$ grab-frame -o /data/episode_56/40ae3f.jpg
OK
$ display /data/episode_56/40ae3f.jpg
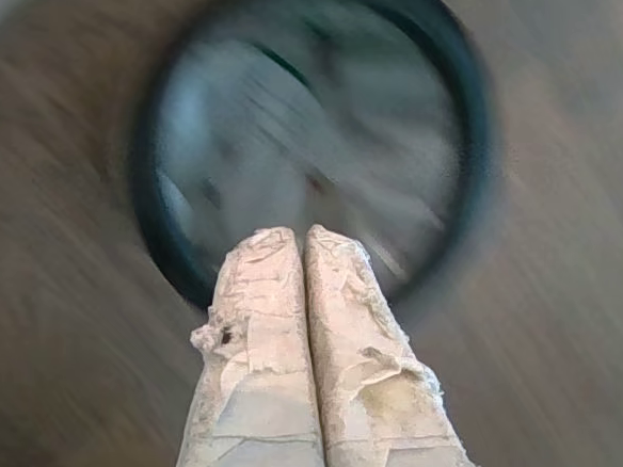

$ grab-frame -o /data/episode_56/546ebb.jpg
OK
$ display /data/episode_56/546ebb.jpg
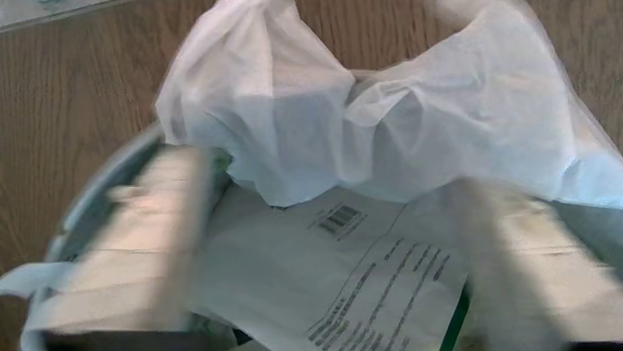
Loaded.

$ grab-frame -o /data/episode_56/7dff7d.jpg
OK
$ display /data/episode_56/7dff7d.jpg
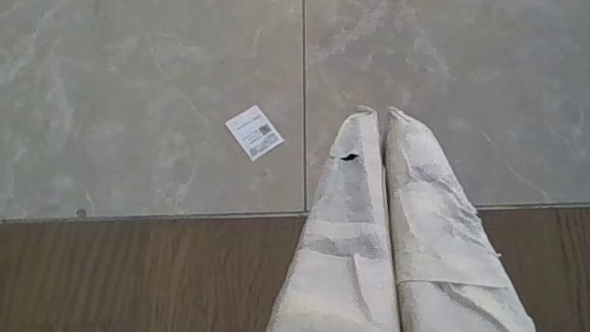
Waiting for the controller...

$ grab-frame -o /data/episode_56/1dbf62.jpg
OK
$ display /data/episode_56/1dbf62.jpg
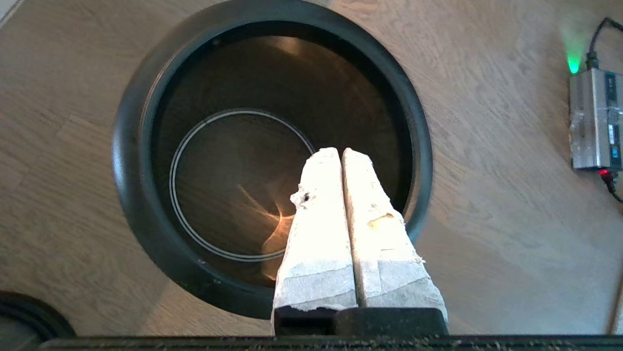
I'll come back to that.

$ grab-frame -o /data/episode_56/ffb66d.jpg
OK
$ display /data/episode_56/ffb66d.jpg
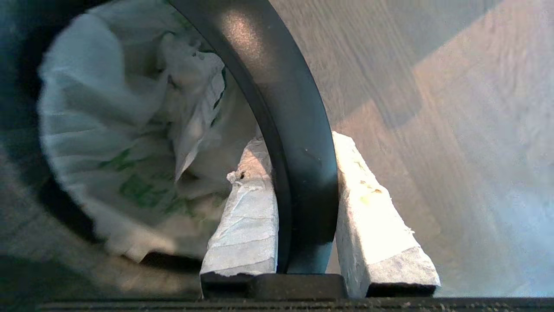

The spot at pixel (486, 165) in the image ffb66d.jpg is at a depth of 63 cm.
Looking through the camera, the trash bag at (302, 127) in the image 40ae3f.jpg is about 47 cm away.
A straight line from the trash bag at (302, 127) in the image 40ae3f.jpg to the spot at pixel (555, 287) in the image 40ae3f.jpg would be 47 cm long.
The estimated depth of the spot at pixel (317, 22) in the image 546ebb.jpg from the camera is 41 cm.
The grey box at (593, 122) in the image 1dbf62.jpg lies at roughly 65 cm from the camera.
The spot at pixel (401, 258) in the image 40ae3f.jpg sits 43 cm from the camera.
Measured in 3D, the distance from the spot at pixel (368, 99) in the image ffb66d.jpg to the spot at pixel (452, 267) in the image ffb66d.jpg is 49 cm.
